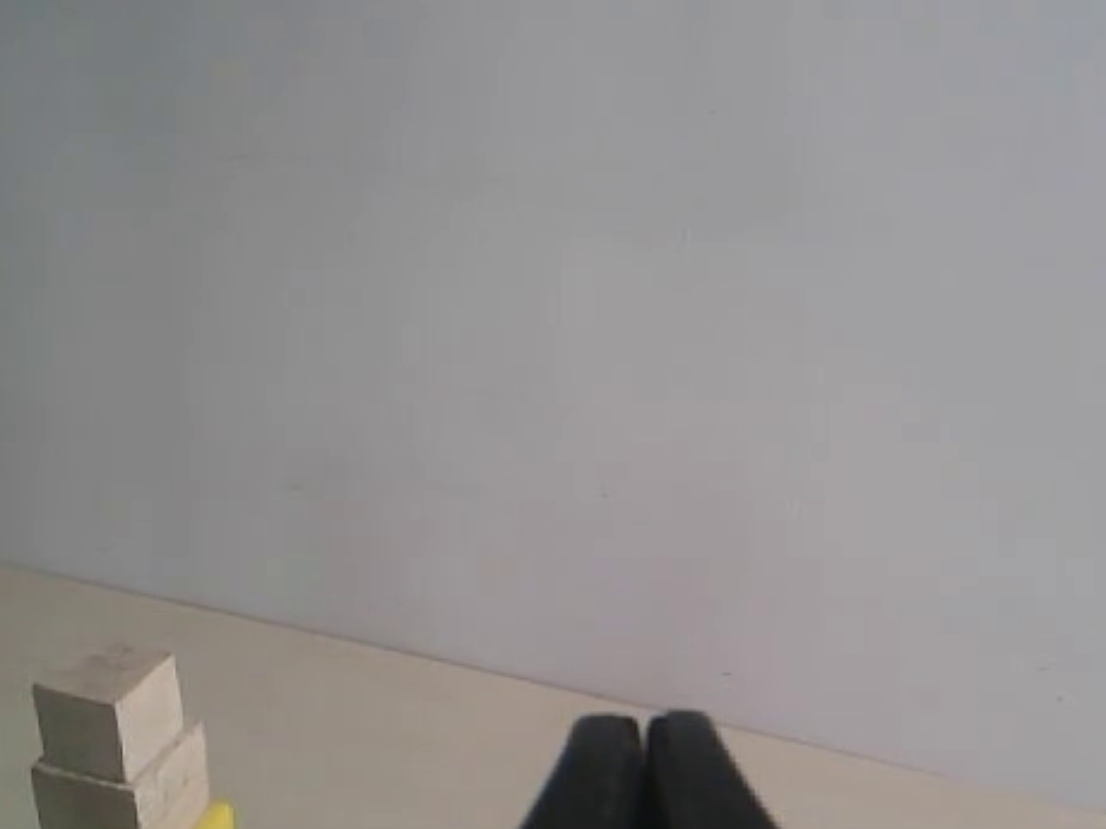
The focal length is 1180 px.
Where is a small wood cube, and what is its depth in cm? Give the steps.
Position in the image: (111, 712)
Edge pixels: (100, 655), (121, 780)
Apparent size = √((121 - 100)² + (780 - 655)²) = 127 px
Physical size ≈ 5.2 cm
Depth = focal length × physical size / apparent size = 1180 × 5.2 / 127 = 48.3 cm
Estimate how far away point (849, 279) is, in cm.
66.9
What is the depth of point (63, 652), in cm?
87.2
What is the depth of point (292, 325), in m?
0.798
